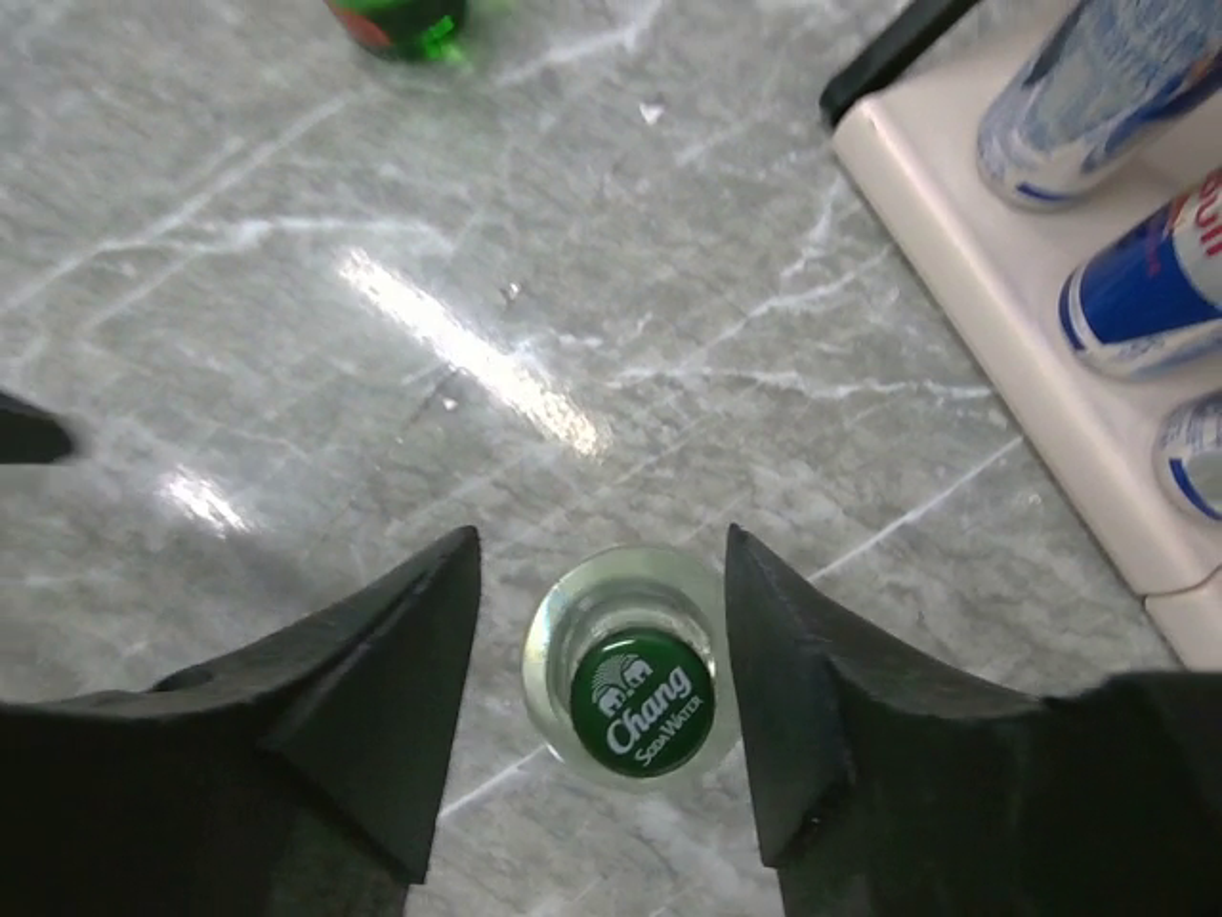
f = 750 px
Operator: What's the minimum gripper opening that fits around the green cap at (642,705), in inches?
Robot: 1.0 in
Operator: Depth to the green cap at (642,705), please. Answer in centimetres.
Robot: 13.6 cm
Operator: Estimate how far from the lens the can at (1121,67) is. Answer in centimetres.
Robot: 22.9 cm
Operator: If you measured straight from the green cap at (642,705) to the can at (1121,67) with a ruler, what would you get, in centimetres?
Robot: 24.2 cm
